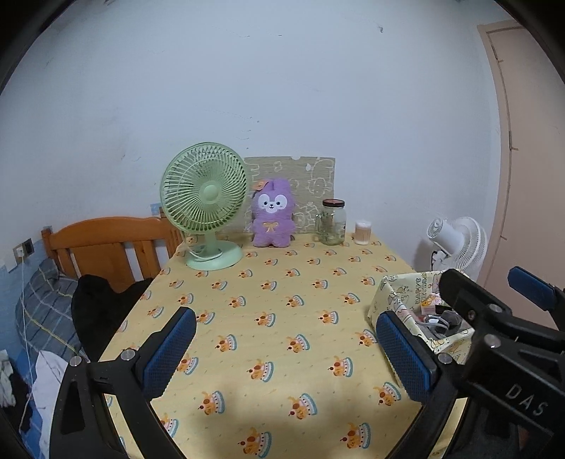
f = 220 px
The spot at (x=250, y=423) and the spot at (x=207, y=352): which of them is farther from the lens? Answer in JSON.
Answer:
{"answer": "spot at (x=207, y=352)"}
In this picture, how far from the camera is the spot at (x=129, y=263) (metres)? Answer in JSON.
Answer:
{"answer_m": 0.768}
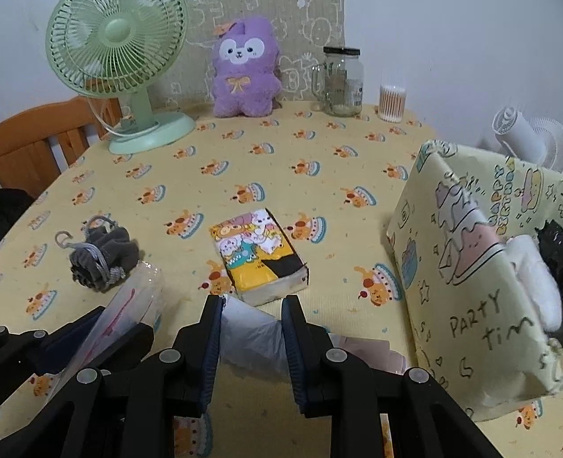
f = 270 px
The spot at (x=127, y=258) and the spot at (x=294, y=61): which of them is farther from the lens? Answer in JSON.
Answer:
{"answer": "spot at (x=294, y=61)"}
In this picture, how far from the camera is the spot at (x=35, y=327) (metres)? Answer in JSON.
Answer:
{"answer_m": 0.152}
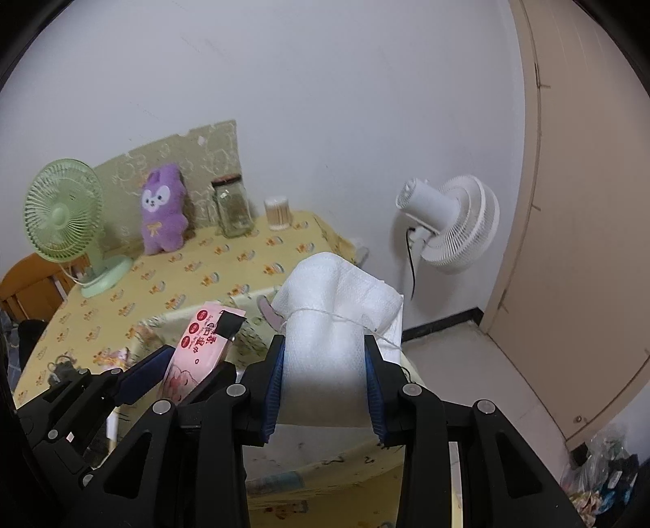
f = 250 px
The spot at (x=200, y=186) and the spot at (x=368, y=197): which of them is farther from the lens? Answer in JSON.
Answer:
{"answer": "spot at (x=368, y=197)"}
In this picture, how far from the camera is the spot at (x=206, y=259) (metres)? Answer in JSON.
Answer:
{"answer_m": 0.483}
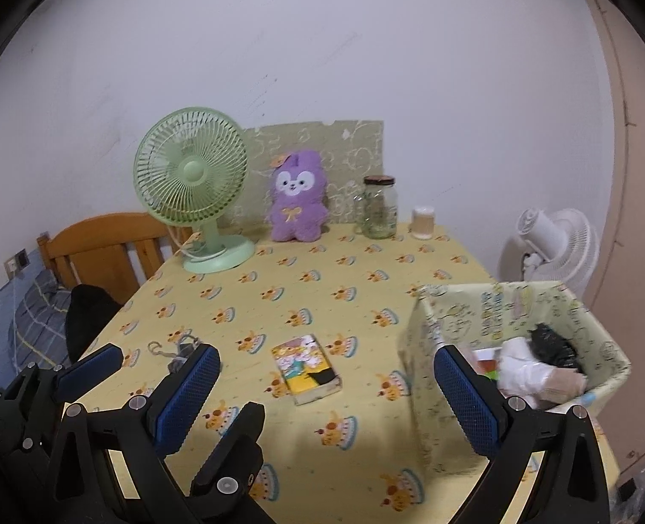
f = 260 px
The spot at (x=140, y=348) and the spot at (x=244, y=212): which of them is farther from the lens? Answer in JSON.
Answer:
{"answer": "spot at (x=244, y=212)"}
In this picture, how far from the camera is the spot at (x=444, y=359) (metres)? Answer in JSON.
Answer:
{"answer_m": 0.098}
